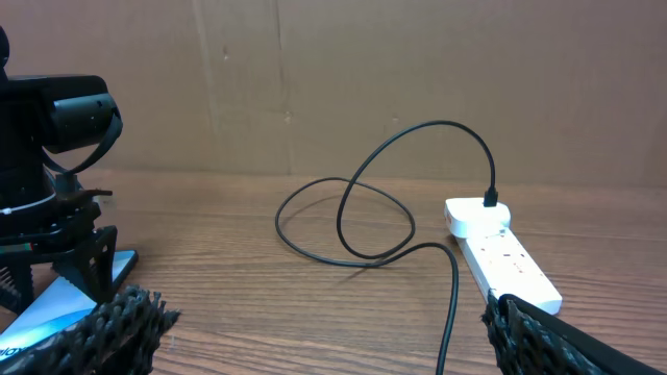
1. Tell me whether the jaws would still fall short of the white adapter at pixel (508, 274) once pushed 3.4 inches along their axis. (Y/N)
Y
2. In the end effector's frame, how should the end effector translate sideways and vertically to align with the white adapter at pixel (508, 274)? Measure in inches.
7.0 inches right / 6.0 inches down
